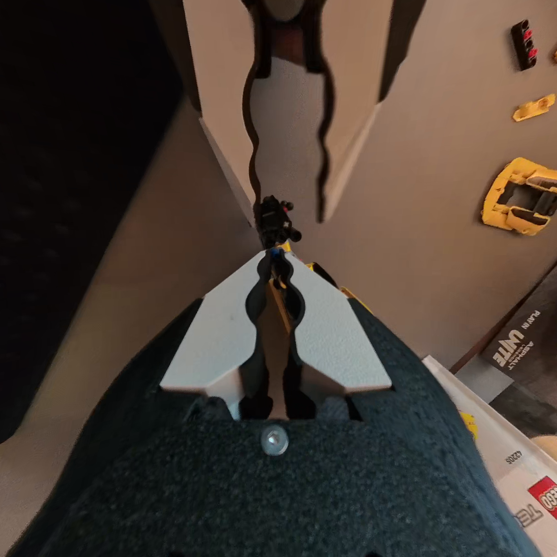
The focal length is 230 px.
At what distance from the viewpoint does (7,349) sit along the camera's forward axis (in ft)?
0.656

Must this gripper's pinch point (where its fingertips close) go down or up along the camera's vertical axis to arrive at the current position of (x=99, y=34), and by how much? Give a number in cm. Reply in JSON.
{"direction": "up", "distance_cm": 12.8}

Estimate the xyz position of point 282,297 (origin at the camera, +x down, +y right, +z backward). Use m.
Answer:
(0.014, 0.003, -0.168)

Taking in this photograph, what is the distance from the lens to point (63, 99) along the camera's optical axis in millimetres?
145

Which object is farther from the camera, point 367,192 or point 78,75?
point 367,192

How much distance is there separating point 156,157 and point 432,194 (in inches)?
10.62

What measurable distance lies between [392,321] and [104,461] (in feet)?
1.071

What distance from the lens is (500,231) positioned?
291mm

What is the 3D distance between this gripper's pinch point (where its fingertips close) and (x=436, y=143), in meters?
0.210

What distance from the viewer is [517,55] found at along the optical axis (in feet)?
0.694

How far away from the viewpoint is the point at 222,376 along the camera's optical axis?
0.066 m

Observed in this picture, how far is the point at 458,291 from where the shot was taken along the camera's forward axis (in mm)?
319

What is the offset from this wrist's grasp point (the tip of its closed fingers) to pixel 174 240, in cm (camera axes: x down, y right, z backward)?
(-1.9, -9.4, -6.1)

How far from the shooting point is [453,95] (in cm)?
21.5

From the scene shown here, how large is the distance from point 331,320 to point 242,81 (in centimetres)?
10.2

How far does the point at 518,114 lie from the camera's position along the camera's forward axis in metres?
0.233

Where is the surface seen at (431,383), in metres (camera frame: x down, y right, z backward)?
(0.029, 0.042, -0.064)

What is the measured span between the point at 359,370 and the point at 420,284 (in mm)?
281

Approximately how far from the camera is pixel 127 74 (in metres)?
0.147

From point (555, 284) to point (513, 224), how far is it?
139mm

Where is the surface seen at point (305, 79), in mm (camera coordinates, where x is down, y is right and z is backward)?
(-158, 21, -186)

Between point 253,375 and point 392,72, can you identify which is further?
point 392,72

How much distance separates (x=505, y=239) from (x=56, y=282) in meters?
0.485

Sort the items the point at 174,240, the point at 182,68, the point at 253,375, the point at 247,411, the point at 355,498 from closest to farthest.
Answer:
1. the point at 355,498
2. the point at 253,375
3. the point at 182,68
4. the point at 174,240
5. the point at 247,411

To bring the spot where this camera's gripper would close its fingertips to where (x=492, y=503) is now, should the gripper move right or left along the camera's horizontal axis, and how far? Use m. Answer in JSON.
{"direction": "right", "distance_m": 0.041}

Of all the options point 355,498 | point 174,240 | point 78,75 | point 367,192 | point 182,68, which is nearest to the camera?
point 355,498

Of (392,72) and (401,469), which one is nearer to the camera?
(401,469)
